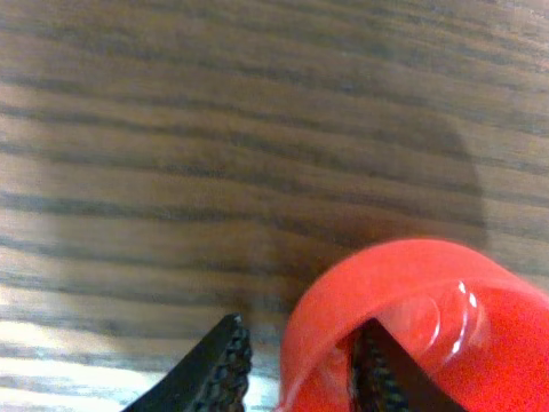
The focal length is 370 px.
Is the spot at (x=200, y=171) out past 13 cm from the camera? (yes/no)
no
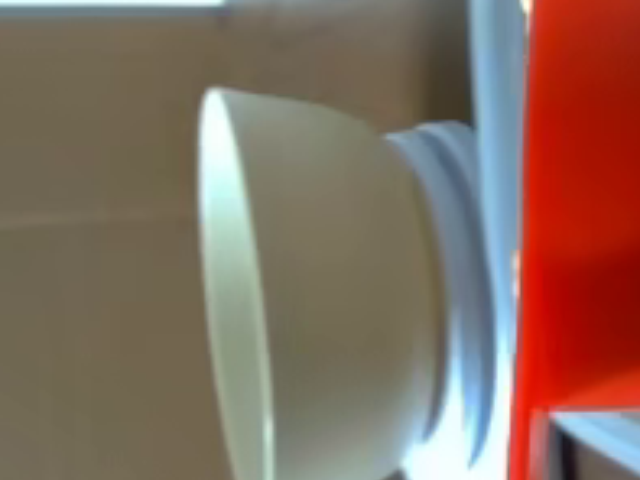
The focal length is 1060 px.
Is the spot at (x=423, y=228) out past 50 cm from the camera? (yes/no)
no
